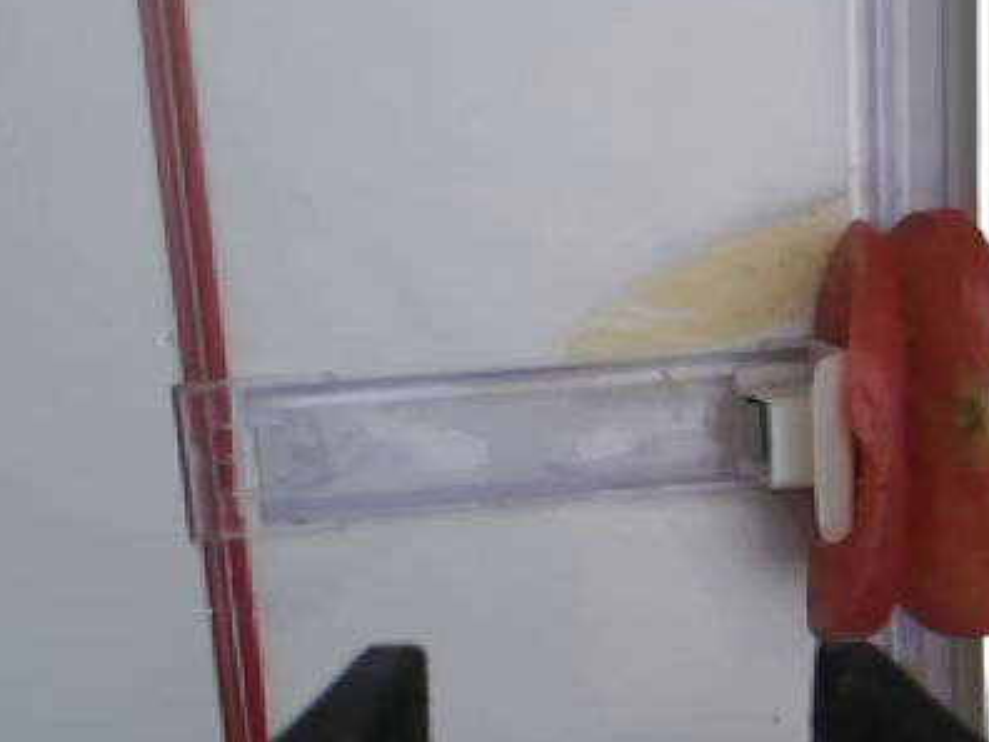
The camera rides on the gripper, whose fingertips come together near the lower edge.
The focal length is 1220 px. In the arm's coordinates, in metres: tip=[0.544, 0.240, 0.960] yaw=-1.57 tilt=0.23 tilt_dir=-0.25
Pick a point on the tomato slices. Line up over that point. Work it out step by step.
Tomato slices: at (922, 463)
Going straight down, the gripper lands at: (568, 450)
Offset right in the picture ≈ 0.072 m
Offset up in the picture ≈ 0.004 m
Picture right, in the arm's axes = (cos(yaw), sin(yaw)) = (cos(-1.57), sin(-1.57)) = (0.001, -1.000)
Picture up, in the arm's axes = (-sin(yaw), cos(yaw)) = (1.000, 0.001)
Move = offset right · picture right + offset up · picture up = 0.072 · (0.001, -1.000) + 0.004 · (1.000, 0.001) = (0.004, -0.072) m
Goal = tip + move = (0.544, 0.240) + (0.004, -0.072) = (0.548, 0.168) m
Length of the move = √(0.004² + (-0.072)²) = 0.072 m
Already lined up (within 0.02 m)? 0.072 ≥ 0.02, so no
